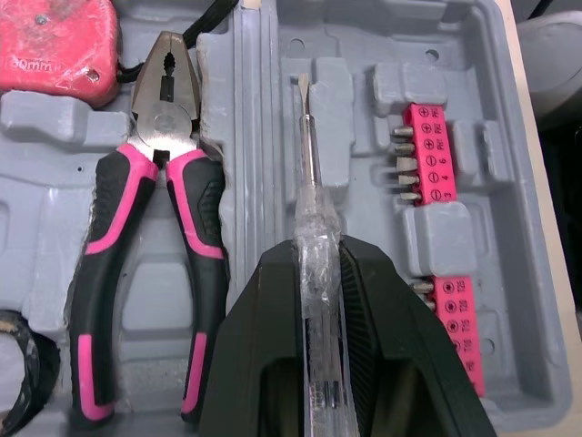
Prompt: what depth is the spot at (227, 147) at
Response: about 14.6 centimeters

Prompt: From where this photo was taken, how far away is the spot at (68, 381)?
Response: about 12.6 centimeters

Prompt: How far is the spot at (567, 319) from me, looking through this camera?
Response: about 16.6 centimeters

